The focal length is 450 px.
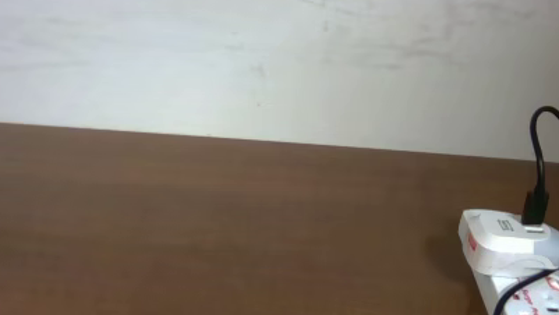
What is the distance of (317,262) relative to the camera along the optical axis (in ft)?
1.288

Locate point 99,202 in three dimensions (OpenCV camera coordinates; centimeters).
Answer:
(-18.9, 4.8, 47.6)

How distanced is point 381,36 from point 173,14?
0.848 ft

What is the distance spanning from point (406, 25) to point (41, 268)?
1.538 ft

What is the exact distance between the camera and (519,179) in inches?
21.73

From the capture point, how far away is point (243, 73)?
600mm

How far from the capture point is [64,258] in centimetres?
38.8

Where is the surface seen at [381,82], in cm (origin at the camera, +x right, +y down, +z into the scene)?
(13.0, -9.4, 58.5)

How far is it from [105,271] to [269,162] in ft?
0.846

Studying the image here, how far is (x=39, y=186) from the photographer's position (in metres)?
0.504

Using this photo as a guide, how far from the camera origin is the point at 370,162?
1.919ft

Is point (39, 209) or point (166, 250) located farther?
point (39, 209)

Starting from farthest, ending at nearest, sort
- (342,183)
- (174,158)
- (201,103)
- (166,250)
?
(201,103), (174,158), (342,183), (166,250)

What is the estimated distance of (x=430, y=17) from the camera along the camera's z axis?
0.547 metres

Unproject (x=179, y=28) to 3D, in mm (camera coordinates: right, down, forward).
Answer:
(-126, -161, 585)

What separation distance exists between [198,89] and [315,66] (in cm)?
15.9

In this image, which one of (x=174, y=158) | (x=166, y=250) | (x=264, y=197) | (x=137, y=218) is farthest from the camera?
(x=174, y=158)

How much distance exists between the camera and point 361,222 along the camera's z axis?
455 millimetres

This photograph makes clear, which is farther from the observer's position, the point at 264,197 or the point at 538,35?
the point at 538,35

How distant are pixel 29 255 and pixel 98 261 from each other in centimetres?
6.2

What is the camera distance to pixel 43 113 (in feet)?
2.154

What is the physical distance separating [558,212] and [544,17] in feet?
0.751

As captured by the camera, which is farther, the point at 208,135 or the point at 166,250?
the point at 208,135
